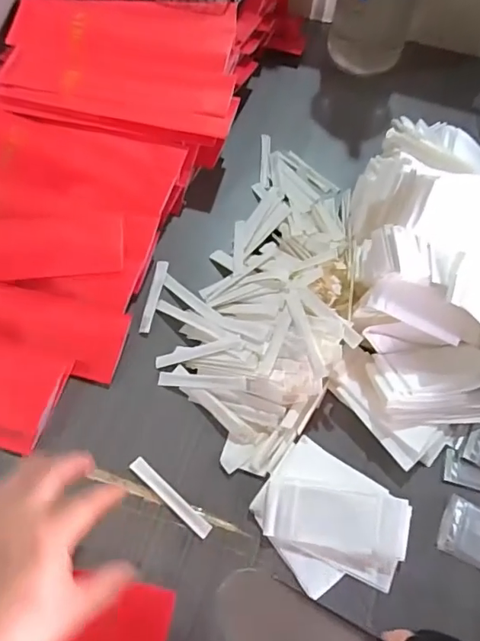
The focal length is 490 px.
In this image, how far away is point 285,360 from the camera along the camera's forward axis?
455 mm

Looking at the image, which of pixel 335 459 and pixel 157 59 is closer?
pixel 335 459

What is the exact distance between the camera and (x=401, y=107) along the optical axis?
0.703 m

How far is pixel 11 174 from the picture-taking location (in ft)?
1.809

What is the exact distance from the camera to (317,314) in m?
0.458

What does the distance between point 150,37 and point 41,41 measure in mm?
134

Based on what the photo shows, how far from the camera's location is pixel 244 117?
66.5 cm

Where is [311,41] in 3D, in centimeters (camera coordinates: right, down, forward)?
(11.7, -45.6, 79.6)

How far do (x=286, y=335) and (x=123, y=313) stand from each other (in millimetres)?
177

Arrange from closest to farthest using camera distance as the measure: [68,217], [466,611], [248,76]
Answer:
[466,611]
[68,217]
[248,76]

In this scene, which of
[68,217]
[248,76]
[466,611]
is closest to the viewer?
[466,611]

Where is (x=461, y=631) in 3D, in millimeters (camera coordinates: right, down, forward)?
(182, 256, 400)

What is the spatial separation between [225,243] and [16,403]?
0.275m

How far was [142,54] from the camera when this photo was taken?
1.955 feet

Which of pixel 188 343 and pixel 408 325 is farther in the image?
pixel 188 343

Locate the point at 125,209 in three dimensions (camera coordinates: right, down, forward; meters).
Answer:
(-0.127, -0.123, 0.540)

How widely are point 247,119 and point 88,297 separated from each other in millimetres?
337

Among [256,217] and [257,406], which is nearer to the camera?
[257,406]

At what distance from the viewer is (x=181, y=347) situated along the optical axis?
0.501 metres

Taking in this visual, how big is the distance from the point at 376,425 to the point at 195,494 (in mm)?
179

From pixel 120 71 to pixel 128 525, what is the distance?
50.7 cm

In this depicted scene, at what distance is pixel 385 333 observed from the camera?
0.465 meters

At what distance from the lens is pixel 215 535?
1.385ft
